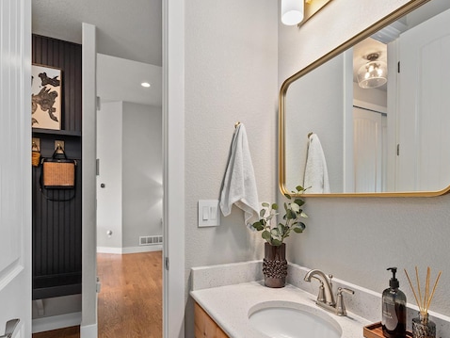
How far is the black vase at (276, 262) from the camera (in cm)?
134.6
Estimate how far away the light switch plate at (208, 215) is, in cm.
136.7
